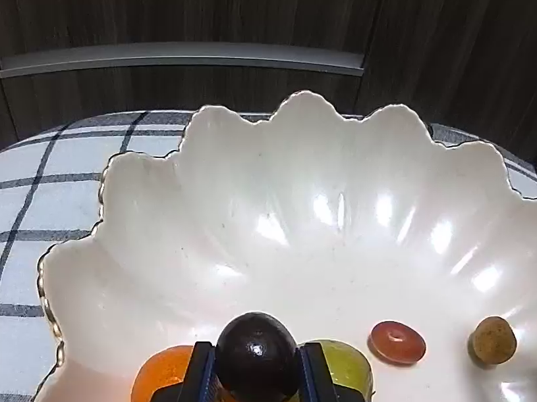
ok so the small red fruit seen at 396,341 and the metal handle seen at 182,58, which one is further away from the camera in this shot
metal handle
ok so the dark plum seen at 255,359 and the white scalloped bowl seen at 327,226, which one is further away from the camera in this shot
white scalloped bowl
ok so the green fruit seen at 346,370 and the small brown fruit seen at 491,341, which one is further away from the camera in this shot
small brown fruit
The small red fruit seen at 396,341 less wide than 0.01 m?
No.
